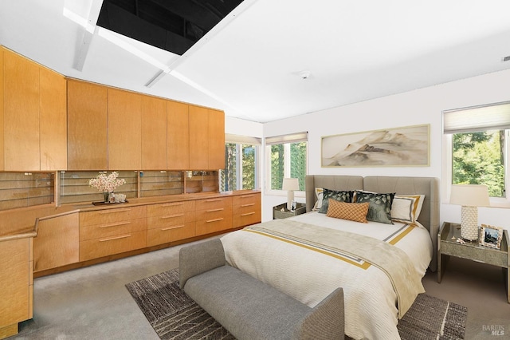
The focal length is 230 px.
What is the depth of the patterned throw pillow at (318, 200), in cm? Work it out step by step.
Opposite edges: (319, 187), (316, 211)
Real size: about 39.5 cm
Apparent size = sqrt((319 - 316)^2 + (211 - 187)^2) = 24 px
Distance = focal length * real size / apparent size = 230 * 39.5 / 24 = 378.5 cm
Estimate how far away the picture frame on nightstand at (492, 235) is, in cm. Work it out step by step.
Opposite edges: (479, 234), (502, 238)
Real size: about 24.5 cm
Apparent size = sqrt((502 - 479)^2 + (238 - 234)^2) = 23 px
Distance = focal length * real size / apparent size = 230 * 24.5 / 23 = 245.0 cm
